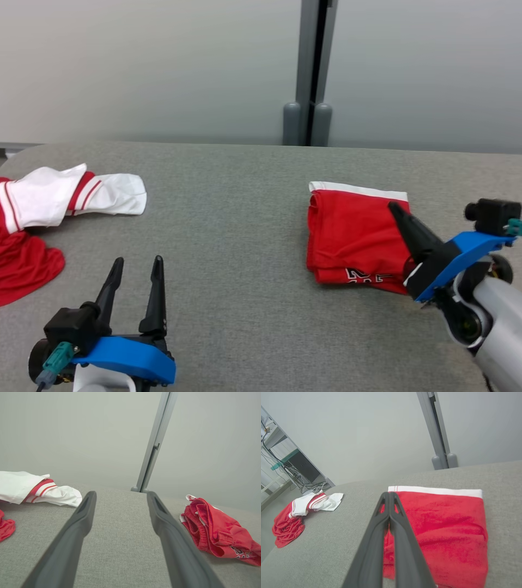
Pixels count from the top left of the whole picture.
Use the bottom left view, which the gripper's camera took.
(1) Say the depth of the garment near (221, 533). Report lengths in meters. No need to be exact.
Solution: 0.24 meters.
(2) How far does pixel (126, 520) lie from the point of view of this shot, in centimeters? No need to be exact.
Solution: 31 centimeters.
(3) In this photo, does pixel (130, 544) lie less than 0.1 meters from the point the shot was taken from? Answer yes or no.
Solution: No.
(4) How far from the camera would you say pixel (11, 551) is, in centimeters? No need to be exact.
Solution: 19 centimeters.
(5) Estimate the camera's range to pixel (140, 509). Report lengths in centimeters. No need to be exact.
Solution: 37 centimeters.
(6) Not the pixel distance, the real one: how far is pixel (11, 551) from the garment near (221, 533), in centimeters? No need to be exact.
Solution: 35 centimeters.
